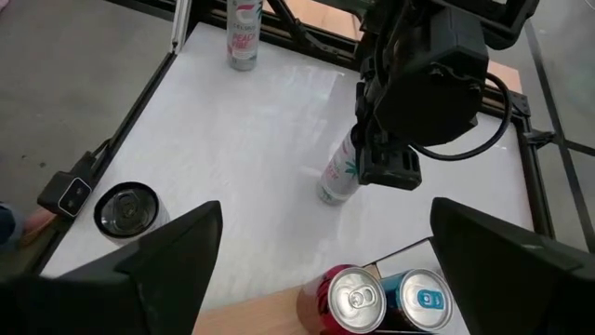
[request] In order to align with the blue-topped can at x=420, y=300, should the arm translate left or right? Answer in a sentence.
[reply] From the hand's current position, the blue-topped can at x=420, y=300 is to the right.
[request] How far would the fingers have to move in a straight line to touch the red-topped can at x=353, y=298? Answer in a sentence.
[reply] Distance from the claw tips to the red-topped can at x=353, y=298 is estimated at 19.1 cm.
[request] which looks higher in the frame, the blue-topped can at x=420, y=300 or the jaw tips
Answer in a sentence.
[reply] In the frame, the jaw tips appear higher than the blue-topped can at x=420, y=300.
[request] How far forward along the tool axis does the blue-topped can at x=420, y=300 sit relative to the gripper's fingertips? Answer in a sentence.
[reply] The axial distance from the jaws to the blue-topped can at x=420, y=300 is 11.3 cm.
